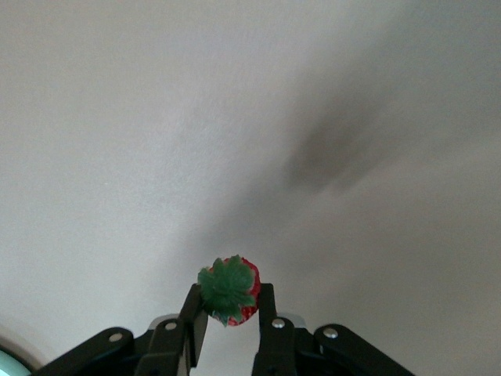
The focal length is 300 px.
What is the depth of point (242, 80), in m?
0.197
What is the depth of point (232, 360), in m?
0.335
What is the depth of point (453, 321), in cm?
25.6
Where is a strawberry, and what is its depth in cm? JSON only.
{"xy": [230, 285], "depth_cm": 14.3}
